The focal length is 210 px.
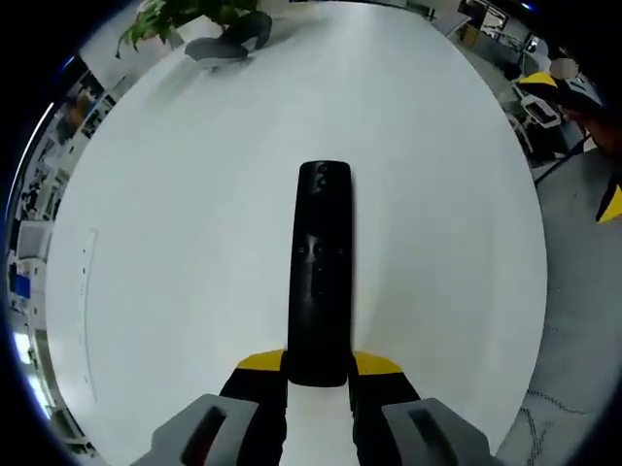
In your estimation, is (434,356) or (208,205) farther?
(208,205)

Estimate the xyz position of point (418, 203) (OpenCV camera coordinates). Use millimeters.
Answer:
(75, -36, 144)

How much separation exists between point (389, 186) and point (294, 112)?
12.1 cm

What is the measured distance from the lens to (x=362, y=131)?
0.162m

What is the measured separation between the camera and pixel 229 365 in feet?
0.402

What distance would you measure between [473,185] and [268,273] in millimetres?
194

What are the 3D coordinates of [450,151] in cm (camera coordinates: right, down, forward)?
(12.6, -9.6, 15.5)

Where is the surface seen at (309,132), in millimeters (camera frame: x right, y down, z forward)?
(-11, -105, 163)

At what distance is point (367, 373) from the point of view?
0.250 feet

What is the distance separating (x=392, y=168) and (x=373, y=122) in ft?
0.185

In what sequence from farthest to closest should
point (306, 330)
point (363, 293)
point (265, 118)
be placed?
1. point (265, 118)
2. point (363, 293)
3. point (306, 330)

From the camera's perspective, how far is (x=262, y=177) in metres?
0.154

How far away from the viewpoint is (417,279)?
132 millimetres

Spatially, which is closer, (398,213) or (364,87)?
(398,213)

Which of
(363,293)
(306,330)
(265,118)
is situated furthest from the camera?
(265,118)

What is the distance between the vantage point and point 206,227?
0.146 m

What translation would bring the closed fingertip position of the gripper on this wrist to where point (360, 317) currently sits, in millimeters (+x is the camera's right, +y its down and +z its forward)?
(28, -6, 4)

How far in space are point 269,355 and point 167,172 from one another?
0.686 ft

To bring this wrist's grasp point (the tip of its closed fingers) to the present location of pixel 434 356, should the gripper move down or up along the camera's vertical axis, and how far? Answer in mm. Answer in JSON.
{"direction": "down", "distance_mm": 28}

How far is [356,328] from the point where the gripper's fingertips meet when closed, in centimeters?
2.5

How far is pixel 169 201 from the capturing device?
0.509 feet

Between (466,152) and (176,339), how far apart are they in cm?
32.2

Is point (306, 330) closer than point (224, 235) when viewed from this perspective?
Yes

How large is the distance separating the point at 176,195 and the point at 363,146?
17.9 cm

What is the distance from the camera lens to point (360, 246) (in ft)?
0.454

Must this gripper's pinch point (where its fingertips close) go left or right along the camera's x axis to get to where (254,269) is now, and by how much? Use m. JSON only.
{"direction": "left", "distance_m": 0.044}

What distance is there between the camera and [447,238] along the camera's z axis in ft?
0.450
